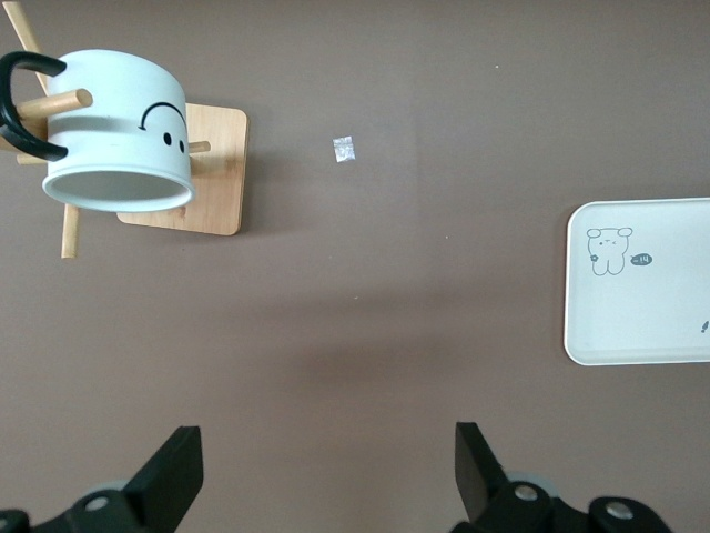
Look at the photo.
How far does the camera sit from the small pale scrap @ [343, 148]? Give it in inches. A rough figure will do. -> 22 in
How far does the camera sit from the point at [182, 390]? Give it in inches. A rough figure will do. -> 24 in
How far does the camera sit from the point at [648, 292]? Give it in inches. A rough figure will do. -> 22 in
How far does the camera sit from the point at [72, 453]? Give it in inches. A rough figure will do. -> 24 in
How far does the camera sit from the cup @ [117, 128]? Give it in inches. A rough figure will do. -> 11 in
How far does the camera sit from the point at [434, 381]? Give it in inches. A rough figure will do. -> 23 in
